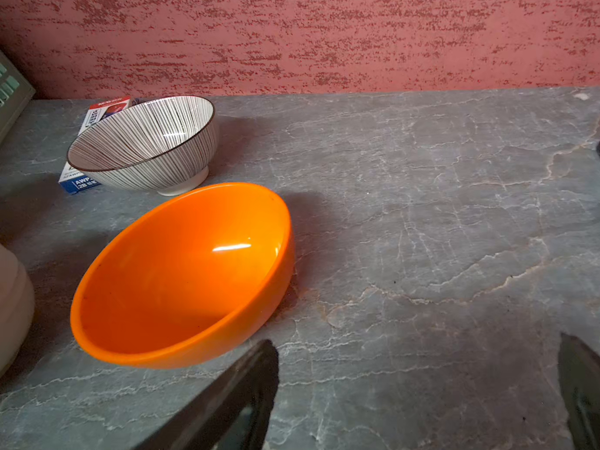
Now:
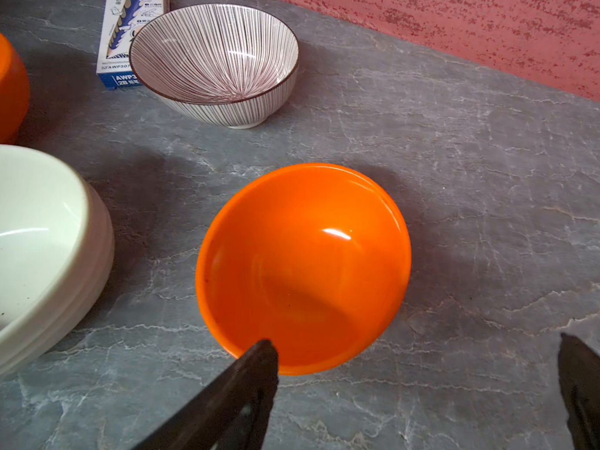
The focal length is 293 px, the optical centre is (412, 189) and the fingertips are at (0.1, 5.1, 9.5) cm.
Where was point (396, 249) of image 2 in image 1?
[276, 235]
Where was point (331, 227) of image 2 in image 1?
[228, 243]
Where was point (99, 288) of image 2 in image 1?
[9, 354]
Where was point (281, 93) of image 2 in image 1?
[196, 148]
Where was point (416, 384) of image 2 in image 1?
[332, 379]
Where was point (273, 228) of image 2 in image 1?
[165, 259]
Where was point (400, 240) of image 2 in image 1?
[283, 227]
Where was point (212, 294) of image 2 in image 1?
[94, 330]
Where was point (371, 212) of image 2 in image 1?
[261, 213]
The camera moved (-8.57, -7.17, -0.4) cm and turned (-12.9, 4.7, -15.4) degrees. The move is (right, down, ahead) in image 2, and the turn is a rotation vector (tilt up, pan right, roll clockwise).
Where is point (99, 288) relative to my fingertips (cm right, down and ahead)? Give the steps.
Same point in image 1: (9, 354)
Lens distortion: small
Without the rotation = (9, 354) rotated by (12.9, -4.7, 15.4) degrees = (-64, 173)
Disparity in x = -64 - 99 = -163 px
Pixels from centre = -64 - 412 = -476 px
Depth = (focal length * move right - pixels from centre * move ahead) / disparity = (293 * (-8.57) - (-476) * (-0.4)) / (-163) = (-2511.01 - 190.4) / (-163) = -2701.41 / (-163) = 16.6 cm
Right of the camera ≈ -17.8 cm
Down from the camera ≈ 5.3 cm
From the fingertips = (right, down, depth) - fingertips = (-17.8, 5.3, 16.6) - (0.1, 5.1, 9.5) = (-17.9, 0.2, 7.1) cm
Would the fingertips close on that exact spot? no
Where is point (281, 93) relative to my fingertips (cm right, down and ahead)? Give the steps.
Same point in image 1: (196, 148)
Lens distortion: small
Without the rotation = (196, 148) rotated by (12.9, -4.7, 15.4) degrees = (167, 2)
Disparity in x = 167 - 281 = -114 px
Pixels from centre = 167 - 412 = -245 px
Depth = (focal length * move right - pixels from centre * move ahead) / disparity = (293 * (-8.57) - (-245) * (-0.4)) / (-114) = (-2511.01 - 98) / (-114) = -2609.01 / (-114) = 22.9 cm
Right of the camera ≈ -10.2 cm
Down from the camera ≈ -7.0 cm
From the fingertips = (right, down, depth) - fingertips = (-10.2, -7.0, 22.9) - (0.1, 5.1, 9.5) = (-10.3, -12.1, 13.4) cm
Would the fingertips close on that exact spot? no
